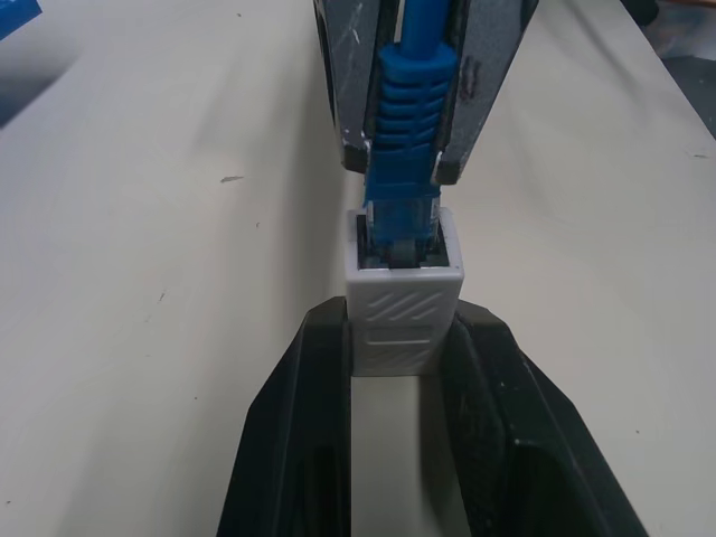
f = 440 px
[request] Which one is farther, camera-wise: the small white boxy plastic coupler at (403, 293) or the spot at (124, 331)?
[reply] the spot at (124, 331)
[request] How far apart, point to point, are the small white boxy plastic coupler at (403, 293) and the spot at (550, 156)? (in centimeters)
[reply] 10.8 centimeters
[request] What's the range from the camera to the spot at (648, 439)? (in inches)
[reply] 3.6 inches
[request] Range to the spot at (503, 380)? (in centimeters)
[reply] 6.5 centimeters
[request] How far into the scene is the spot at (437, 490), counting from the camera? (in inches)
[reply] 3.3 inches
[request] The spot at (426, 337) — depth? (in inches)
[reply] 3.3 inches
